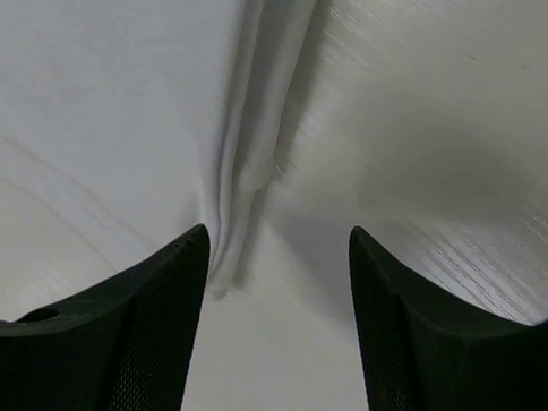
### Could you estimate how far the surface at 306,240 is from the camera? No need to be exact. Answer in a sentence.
Judging by eye, the surface at 306,240 is 17 cm from the camera.

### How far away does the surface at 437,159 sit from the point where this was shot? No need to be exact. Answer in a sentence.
The depth at the surface at 437,159 is 14 cm.

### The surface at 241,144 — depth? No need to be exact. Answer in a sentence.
The camera is separated from the surface at 241,144 by 16 cm.

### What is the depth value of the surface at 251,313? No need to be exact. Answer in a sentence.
The z-distance from the camera to the surface at 251,313 is 21 cm.

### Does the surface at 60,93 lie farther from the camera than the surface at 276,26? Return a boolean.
True

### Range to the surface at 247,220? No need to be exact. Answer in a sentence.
The depth at the surface at 247,220 is 18 cm.

